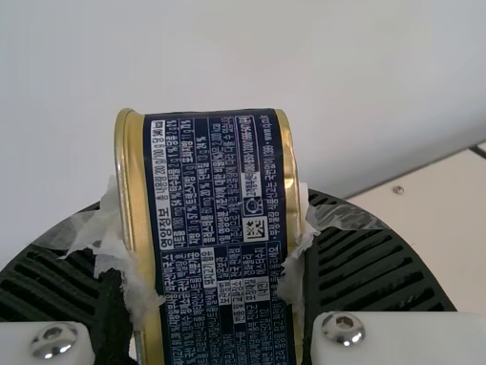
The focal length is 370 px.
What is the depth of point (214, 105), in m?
0.385
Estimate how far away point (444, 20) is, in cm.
43.5
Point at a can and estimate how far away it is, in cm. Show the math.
Position in the image: (207, 181)
Edges: (137, 265), (292, 248)
Span in the image = sqrt((292 - 137)^2 + (265 - 248)^2) = 156 px
Real span: about 4.2 cm
Distance = focal length * real span / span in the image = 370 * 4.2 / 156 = 10.0 cm
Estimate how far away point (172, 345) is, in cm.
10.3
